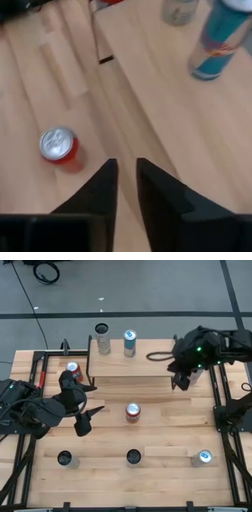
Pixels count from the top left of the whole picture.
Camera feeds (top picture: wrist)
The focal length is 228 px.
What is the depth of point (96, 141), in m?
0.48
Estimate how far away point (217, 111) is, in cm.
33.2
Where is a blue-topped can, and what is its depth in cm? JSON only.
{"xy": [221, 38], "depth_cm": 26.6}
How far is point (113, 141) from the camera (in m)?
0.48
